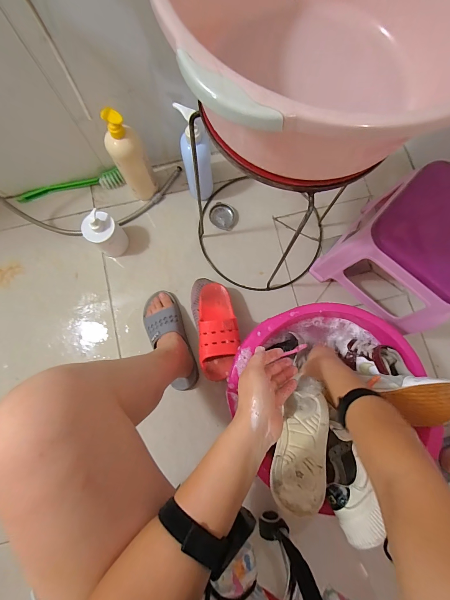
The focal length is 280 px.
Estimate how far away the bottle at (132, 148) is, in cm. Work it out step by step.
Opposite edges: (102, 109), (153, 196)
Real size across the line of sight ≈ 25.6 cm
Size in the image = √((153 - 102)² + (196 - 109)²) = 101 px
Distance = focal length · real size / size in the image = 280 · 25.6 / 101 = 71.0 cm
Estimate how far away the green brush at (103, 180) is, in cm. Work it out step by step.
Opposite edges: (20, 202), (121, 174)
Real size across the line of sight ≈ 30.7 cm
Size in the image = √((121 - 20)² + (202 - 174)²) = 105 px
Distance = focal length · real size / size in the image = 280 · 30.7 / 105 = 81.9 cm
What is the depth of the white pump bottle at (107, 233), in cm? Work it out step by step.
Opposite edges: (85, 217), (127, 250)
Real size across the line of sight ≈ 14.0 cm
Size in the image = √((127 - 85)² + (250 - 217)²) = 53 px
Distance = focal length · real size / size in the image = 280 · 14.0 / 53 = 74.0 cm
